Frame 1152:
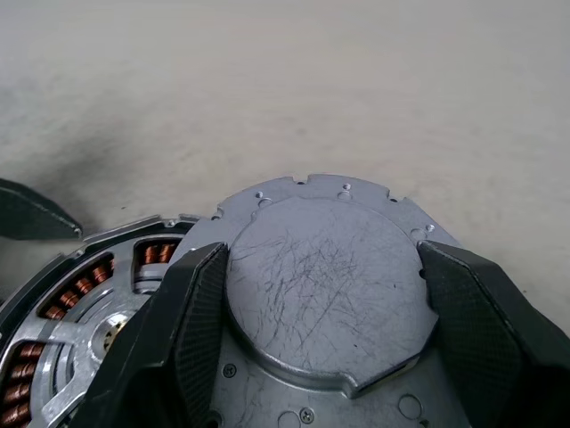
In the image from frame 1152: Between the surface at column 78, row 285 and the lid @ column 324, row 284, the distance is three inches.
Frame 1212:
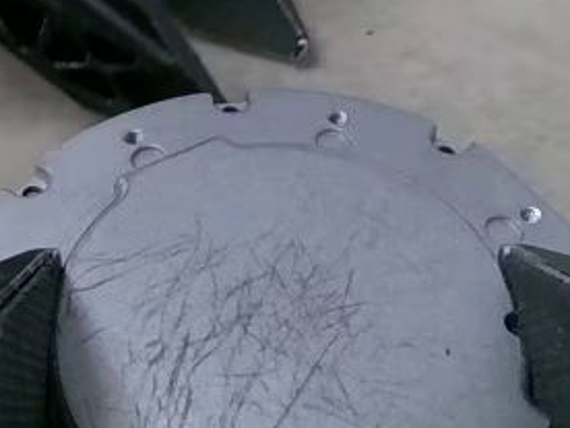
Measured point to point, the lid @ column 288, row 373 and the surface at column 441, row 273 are one inch apart.
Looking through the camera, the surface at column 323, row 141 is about five inches away.
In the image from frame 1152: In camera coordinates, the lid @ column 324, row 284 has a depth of four inches.
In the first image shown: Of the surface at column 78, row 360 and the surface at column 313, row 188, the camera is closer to the surface at column 78, row 360.
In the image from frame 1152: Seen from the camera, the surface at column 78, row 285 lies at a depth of four inches.
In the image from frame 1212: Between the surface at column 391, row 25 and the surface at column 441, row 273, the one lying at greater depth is the surface at column 391, row 25.
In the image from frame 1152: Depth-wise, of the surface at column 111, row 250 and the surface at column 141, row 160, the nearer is the surface at column 111, row 250.
